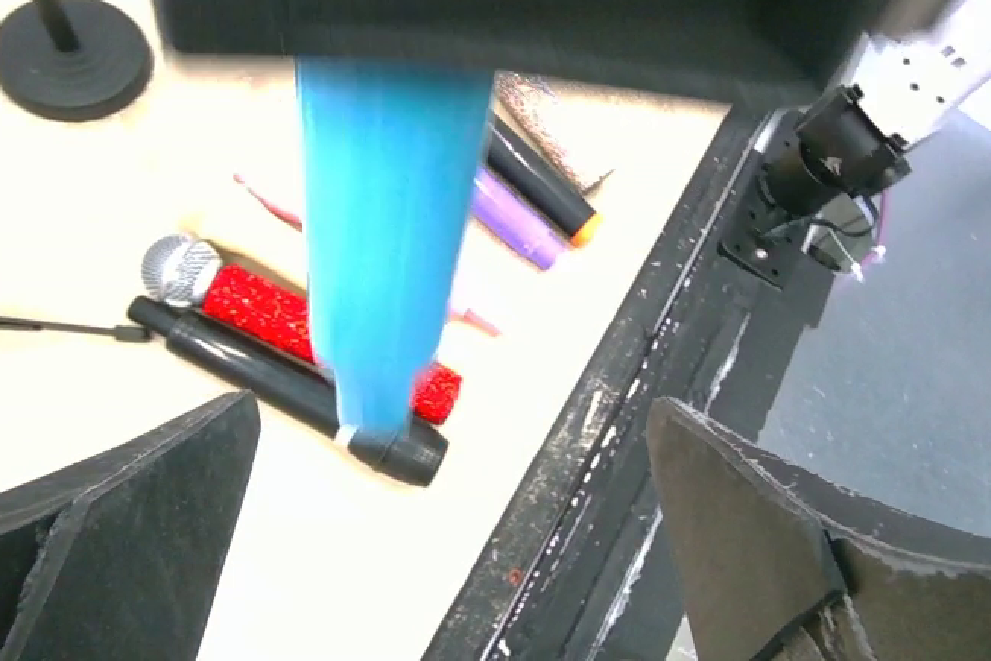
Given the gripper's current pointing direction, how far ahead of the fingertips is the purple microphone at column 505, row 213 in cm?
Roughly 31.9 centimetres ahead of the tips.
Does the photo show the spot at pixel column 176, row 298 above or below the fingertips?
In the photo, the spot at pixel column 176, row 298 is above the fingertips.
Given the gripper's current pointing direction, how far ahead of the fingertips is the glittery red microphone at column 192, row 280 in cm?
Roughly 21.7 centimetres ahead of the tips.
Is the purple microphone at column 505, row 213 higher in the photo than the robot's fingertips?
Yes.
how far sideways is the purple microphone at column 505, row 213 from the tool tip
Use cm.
Looks like 2.4 centimetres right.
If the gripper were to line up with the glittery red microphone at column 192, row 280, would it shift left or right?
That's left.
